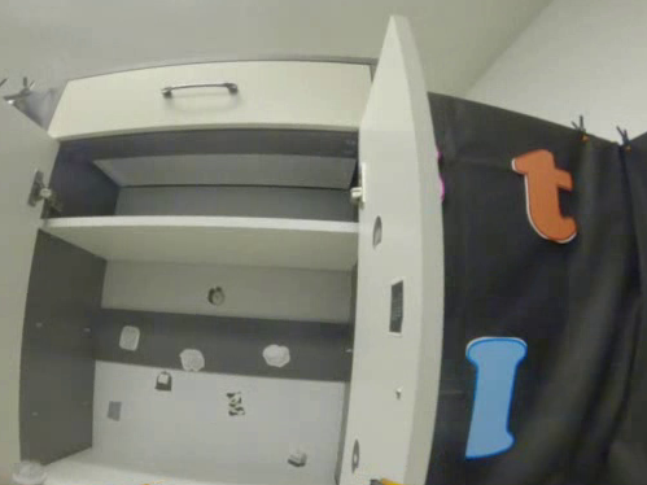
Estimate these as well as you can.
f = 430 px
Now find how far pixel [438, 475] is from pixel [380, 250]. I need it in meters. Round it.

roughly 0.74 m

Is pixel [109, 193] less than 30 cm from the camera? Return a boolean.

false

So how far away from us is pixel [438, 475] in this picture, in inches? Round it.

roughly 31 in

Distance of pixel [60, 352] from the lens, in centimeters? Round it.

roughly 55 cm

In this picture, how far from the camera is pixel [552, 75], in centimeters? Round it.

roughly 146 cm

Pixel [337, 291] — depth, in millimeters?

roughly 738 mm

